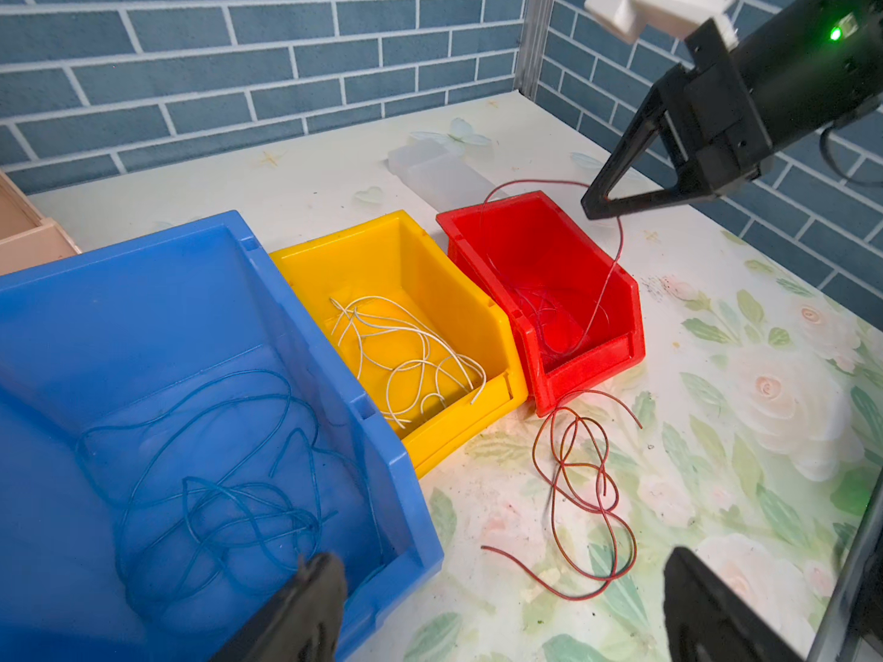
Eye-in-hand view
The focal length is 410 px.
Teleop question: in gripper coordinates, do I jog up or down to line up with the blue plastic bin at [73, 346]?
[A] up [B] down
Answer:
[B] down
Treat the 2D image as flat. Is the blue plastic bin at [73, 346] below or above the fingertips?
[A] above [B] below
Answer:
[A] above
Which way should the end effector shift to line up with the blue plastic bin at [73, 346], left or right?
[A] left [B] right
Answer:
[A] left
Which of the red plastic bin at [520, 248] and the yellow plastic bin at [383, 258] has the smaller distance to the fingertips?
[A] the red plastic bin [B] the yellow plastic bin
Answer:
[B] the yellow plastic bin
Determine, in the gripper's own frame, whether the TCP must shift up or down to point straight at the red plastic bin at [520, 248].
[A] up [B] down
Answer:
[B] down
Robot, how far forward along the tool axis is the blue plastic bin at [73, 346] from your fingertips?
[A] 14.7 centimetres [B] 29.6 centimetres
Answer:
[A] 14.7 centimetres
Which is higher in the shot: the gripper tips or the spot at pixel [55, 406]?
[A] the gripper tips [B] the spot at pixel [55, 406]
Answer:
[B] the spot at pixel [55, 406]
